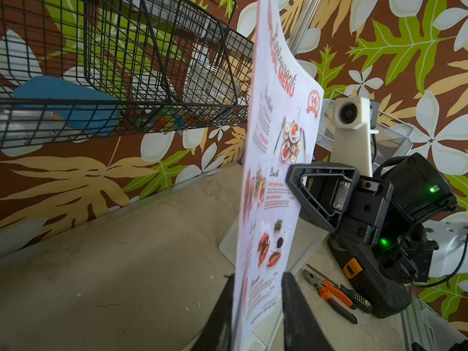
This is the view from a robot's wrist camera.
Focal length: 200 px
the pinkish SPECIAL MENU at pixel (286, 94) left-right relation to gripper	Right.
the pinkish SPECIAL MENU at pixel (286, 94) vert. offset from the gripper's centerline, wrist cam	Up by 7 centimeters.
